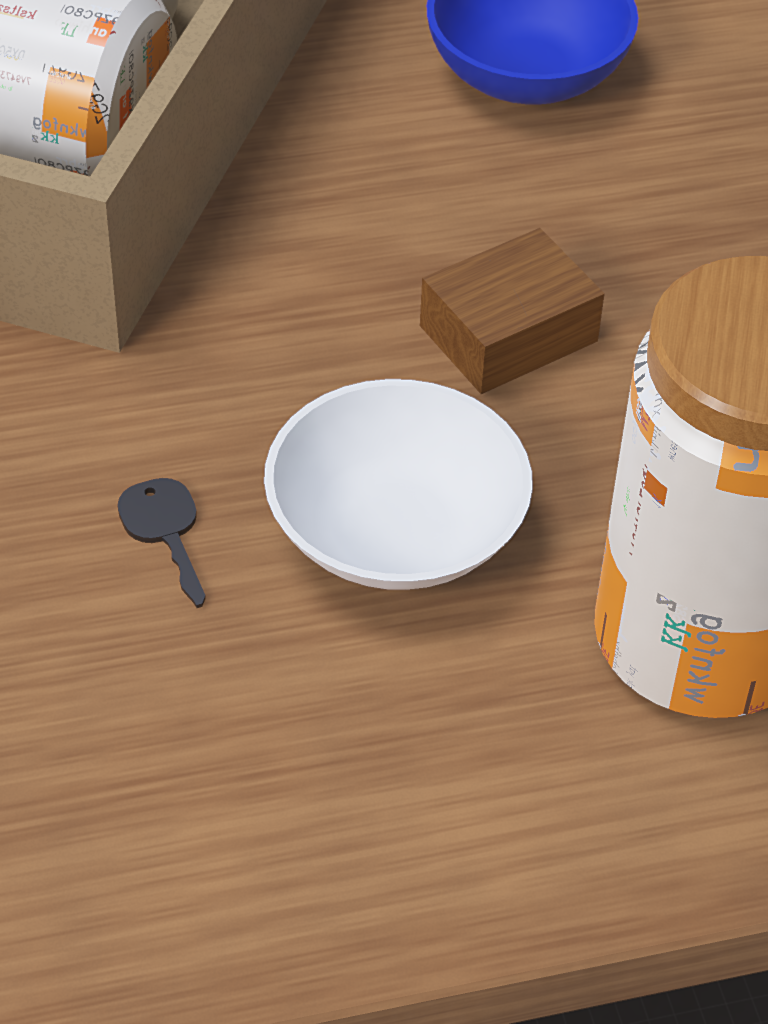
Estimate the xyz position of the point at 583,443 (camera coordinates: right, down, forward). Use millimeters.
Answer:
(73, -25, 812)

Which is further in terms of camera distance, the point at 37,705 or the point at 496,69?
the point at 496,69

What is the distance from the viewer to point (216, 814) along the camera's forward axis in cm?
70.5

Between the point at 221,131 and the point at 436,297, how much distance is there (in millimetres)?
124

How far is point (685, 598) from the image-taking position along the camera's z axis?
0.686 m

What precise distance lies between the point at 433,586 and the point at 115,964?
0.176m

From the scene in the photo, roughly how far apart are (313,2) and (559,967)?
0.464 m

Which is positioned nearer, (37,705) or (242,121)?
(37,705)

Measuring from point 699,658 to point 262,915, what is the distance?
0.521 ft

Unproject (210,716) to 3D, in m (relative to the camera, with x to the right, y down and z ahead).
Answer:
(-0.057, 0.067, 0.730)

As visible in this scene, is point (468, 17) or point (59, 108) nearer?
point (59, 108)

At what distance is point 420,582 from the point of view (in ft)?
2.413

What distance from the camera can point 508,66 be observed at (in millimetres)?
944

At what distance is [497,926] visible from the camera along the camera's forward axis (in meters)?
0.682

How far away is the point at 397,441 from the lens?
79.6 centimetres

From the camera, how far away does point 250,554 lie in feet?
2.540

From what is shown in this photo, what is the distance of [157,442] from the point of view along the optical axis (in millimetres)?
807

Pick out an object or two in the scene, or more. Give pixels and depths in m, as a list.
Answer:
- bowl [532, 44]: 0.954 m
